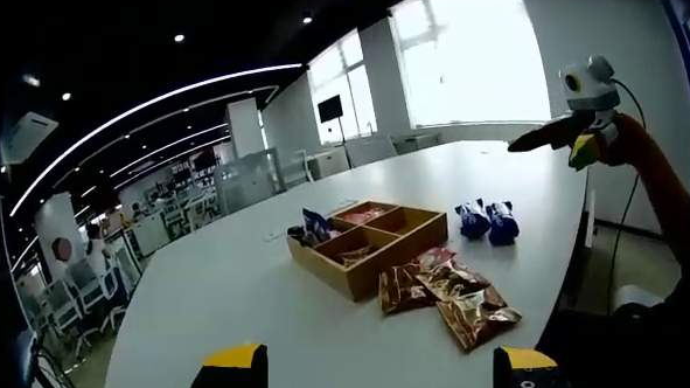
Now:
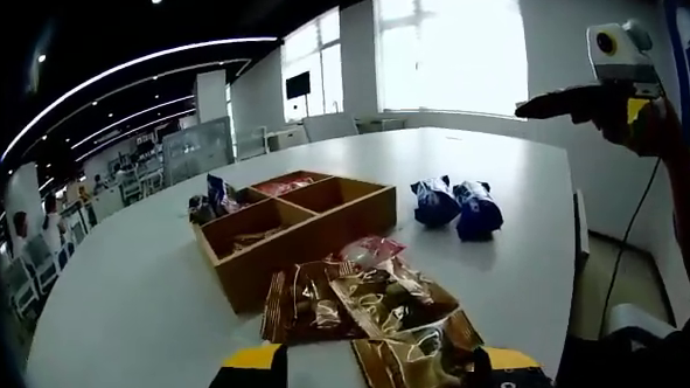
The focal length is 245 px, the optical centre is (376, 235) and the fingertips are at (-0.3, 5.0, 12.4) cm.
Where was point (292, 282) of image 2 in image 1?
[393, 277]
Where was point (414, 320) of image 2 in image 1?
[467, 290]
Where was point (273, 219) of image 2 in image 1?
[362, 240]
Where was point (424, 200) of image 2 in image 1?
[466, 220]
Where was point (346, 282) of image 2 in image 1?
[425, 274]
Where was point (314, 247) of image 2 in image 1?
[401, 256]
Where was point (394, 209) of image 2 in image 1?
[446, 228]
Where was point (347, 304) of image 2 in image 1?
[428, 286]
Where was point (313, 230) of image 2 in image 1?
[399, 247]
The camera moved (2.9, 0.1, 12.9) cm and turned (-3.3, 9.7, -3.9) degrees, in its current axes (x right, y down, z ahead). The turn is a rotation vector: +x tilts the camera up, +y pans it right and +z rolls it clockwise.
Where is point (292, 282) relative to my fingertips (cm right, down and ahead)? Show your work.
In image 1: (393, 277)
Lens distortion: too large to triangulate
Depth ≈ 16.8 cm
Right of the camera ≈ -6.1 cm
Down from the camera ≈ 3.4 cm
From the fingertips = (right, down, depth) − fingertips = (-6.1, 3.4, 16.8) − (-0.3, 5.0, 12.4) = (-5.8, -1.6, 4.4) cm
Is that point where the fingertips would close? no
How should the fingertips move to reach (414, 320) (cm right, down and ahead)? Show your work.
In image 1: (467, 290)
Lens distortion: too large to triangulate
Depth ≈ 14.3 cm
Right of the camera ≈ 2.3 cm
Down from the camera ≈ 5.2 cm
From the fingertips = (right, down, depth) − fingertips = (2.3, 5.2, 14.3) − (-0.3, 5.0, 12.4) = (2.6, 0.2, 1.9) cm
Is that point where the fingertips would close? no
